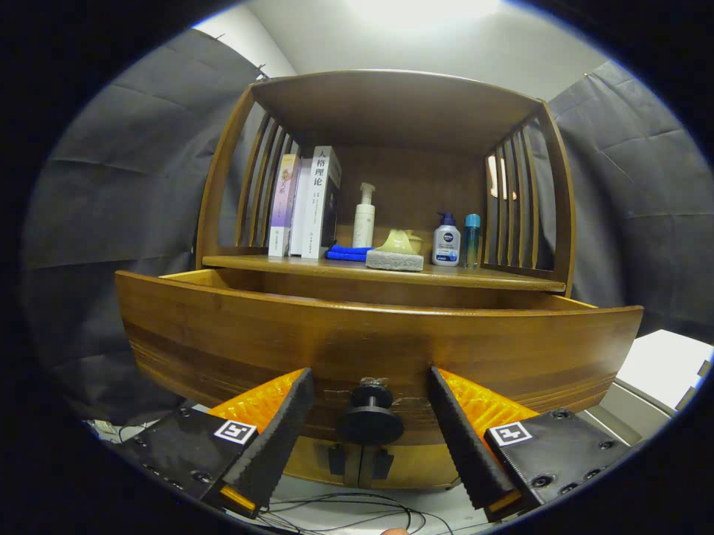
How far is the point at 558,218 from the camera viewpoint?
26.3 cm

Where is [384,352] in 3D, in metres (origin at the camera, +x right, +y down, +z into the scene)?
(0.016, 0.058, 0.137)

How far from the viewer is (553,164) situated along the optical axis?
0.842 feet

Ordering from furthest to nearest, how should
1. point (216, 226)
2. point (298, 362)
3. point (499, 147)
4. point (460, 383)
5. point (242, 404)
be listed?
1. point (499, 147)
2. point (216, 226)
3. point (298, 362)
4. point (460, 383)
5. point (242, 404)

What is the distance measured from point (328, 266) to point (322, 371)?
0.174m

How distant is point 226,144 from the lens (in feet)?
1.003

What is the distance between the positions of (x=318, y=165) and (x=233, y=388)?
1.502 ft

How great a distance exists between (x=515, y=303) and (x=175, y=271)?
101.9 centimetres

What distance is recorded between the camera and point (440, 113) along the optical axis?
0.397m

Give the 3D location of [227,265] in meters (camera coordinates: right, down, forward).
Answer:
(-0.181, -0.005, 0.308)

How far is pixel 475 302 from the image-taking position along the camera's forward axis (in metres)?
0.354

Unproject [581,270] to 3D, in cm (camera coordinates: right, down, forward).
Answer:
(95.7, -0.2, 71.1)

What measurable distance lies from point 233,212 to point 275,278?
658mm

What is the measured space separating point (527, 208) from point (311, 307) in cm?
47.4

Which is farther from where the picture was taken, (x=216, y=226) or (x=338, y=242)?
(x=338, y=242)

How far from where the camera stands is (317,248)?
46.1cm

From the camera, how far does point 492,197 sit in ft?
1.807

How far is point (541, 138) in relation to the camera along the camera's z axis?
36.37 inches

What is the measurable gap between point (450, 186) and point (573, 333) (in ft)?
1.908

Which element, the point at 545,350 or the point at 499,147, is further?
the point at 499,147

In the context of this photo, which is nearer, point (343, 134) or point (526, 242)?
point (526, 242)

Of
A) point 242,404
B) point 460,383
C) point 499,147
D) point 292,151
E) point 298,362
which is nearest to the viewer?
point 242,404

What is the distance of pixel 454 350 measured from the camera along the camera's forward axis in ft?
0.437
